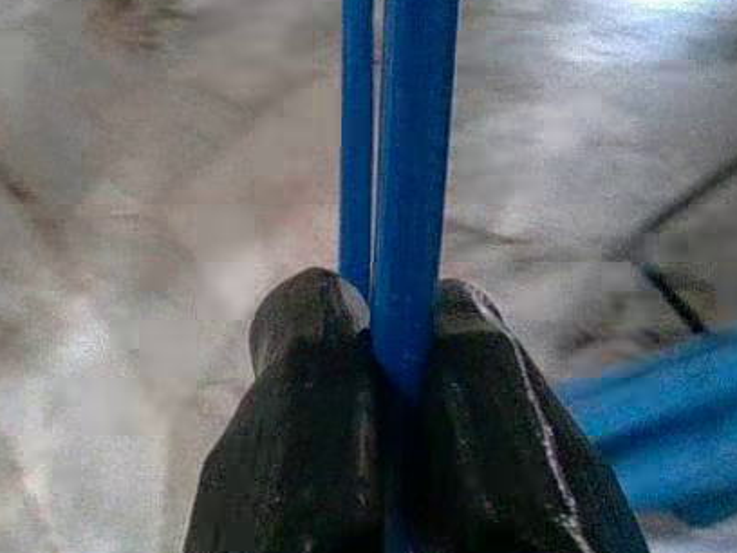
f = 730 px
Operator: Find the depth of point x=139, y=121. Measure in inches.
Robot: Approx. 34.7 inches
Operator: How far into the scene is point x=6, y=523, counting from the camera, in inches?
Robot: Approx. 26.6 inches
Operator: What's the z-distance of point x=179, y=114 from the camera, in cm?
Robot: Approx. 90.0 centimeters
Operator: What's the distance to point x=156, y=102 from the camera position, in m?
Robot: Approx. 0.896 meters
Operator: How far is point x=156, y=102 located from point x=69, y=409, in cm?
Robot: Approx. 39.0 centimeters
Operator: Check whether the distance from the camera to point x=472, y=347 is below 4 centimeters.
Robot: No
